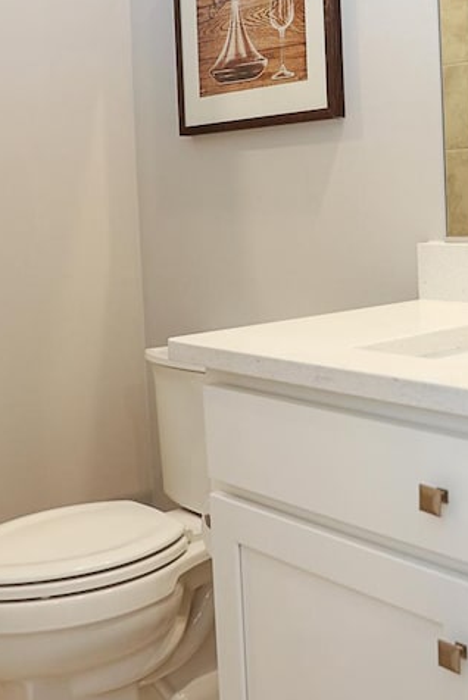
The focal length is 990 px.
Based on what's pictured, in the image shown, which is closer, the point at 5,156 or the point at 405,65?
the point at 405,65

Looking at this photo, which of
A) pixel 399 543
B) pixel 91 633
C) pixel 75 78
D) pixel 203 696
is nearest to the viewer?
pixel 399 543

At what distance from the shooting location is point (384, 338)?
51.0 inches

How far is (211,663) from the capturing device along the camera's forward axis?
202cm

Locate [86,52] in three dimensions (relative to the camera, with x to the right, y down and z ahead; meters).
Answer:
(-0.36, -0.72, 2.38)

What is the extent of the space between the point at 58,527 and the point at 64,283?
2.39 ft

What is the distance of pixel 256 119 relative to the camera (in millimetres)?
2004

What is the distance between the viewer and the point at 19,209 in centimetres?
232

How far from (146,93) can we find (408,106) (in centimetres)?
90

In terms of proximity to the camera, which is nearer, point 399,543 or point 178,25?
point 399,543

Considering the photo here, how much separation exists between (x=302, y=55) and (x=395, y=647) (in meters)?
1.18

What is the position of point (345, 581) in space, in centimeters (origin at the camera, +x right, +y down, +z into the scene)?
(13, 26, 116)

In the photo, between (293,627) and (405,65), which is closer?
(293,627)

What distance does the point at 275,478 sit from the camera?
48.5 inches

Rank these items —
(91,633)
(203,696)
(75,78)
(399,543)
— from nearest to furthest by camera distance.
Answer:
1. (399,543)
2. (91,633)
3. (203,696)
4. (75,78)

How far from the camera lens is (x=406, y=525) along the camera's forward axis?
3.51ft

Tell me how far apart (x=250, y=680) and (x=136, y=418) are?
4.15 feet

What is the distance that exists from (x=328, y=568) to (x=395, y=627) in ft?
0.34

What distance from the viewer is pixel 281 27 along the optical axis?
192 cm

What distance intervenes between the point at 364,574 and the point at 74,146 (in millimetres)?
1547

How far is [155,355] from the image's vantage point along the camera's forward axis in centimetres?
204

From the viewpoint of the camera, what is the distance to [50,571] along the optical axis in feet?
5.43

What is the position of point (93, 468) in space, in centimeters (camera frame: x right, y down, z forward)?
(-33, 28, 248)
